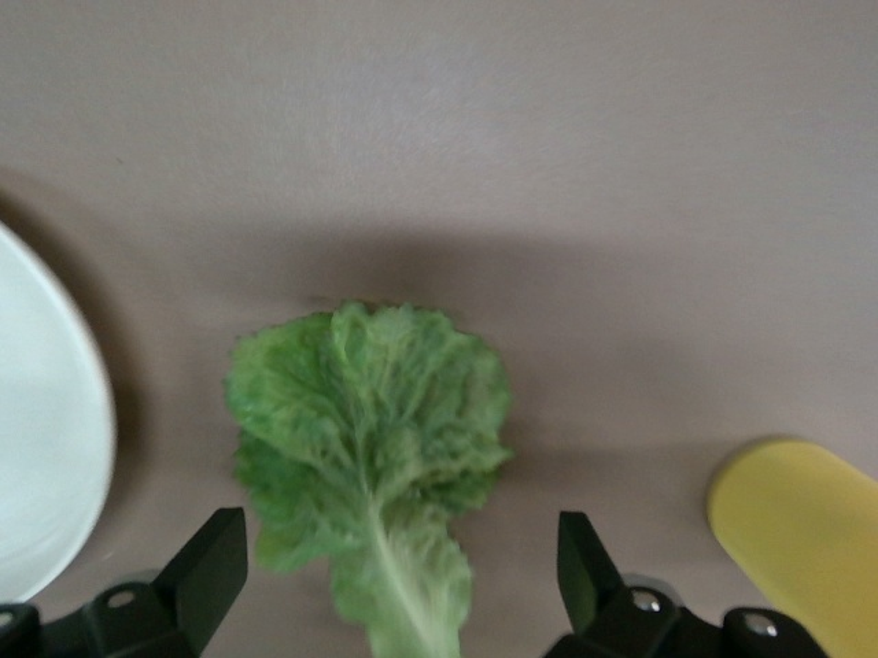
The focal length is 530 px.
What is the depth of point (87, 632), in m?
0.095
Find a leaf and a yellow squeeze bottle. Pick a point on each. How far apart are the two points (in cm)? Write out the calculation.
Leaf: pixel (366, 418), depth: about 21.3 cm
Yellow squeeze bottle: pixel (796, 539), depth: about 19.1 cm
Difference in the image plane: about 16.4 cm
Depth difference = 21.3 - 19.1 = 2.2 cm
Straight-line distance = sqrt(difference in the image plane^2 + depth difference^2) = sqrt(16.4^2 + 2.2^2) = 16.5 cm
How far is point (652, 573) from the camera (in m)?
0.250
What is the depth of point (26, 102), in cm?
19.4
